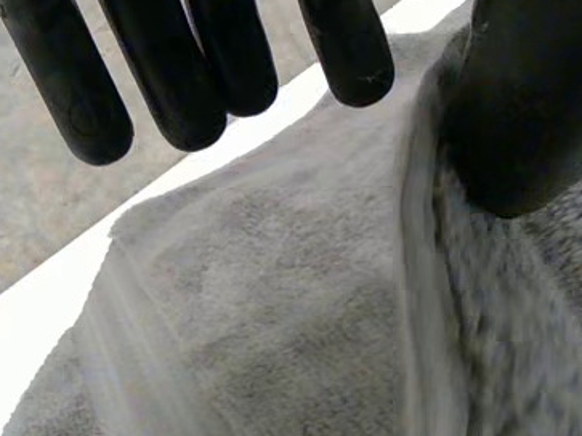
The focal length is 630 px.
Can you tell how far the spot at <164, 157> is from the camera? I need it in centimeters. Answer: About 60.2 cm
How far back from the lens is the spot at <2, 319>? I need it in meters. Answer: About 0.488 m
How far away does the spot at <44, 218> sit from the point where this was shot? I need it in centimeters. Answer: About 56.8 cm
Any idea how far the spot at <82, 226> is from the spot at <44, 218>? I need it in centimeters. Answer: About 3.4 cm
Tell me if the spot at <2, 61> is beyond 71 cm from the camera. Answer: No
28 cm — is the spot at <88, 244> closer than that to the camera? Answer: No
